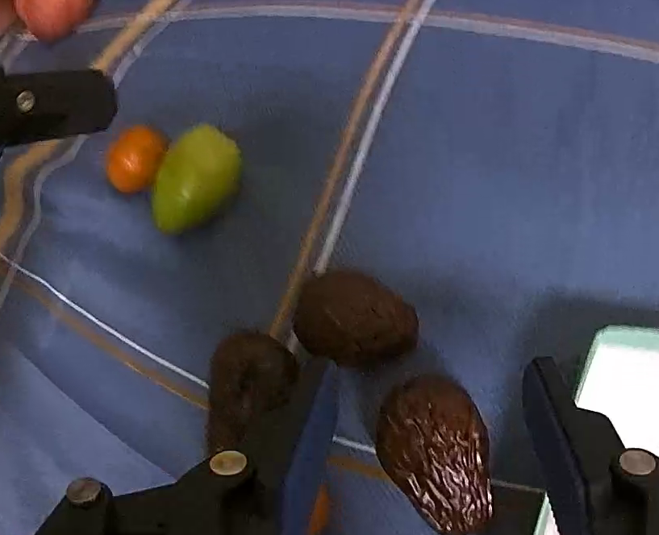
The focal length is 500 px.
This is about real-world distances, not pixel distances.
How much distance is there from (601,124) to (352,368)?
15.4 cm

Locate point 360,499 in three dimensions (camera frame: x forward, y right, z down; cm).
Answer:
(16.4, 0.8, 8.3)

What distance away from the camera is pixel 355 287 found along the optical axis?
0.173 metres

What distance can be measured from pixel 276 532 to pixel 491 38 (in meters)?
0.251

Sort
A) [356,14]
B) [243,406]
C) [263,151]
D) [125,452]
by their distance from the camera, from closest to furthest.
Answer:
[243,406] → [125,452] → [263,151] → [356,14]

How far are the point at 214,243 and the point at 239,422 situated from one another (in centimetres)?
9.0

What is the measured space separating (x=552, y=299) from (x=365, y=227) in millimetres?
82

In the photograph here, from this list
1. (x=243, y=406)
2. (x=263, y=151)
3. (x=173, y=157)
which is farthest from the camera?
(x=263, y=151)

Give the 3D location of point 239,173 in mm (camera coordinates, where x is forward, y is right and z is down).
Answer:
(229, -43, -43)

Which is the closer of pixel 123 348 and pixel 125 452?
pixel 125 452

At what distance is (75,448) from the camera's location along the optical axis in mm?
203

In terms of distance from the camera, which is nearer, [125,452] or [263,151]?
[125,452]

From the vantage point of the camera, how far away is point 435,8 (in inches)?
10.08

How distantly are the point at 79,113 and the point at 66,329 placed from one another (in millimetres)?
152

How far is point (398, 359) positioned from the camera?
18.1 centimetres

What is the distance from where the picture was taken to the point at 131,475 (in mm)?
191

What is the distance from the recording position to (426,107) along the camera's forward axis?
0.733 ft

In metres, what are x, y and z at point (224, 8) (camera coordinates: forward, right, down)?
(0.314, -0.082, -0.181)

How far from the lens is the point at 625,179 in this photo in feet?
0.589

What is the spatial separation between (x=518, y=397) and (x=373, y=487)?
61 mm

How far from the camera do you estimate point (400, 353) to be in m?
0.174

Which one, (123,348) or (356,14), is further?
(356,14)

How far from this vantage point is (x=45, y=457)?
205 millimetres
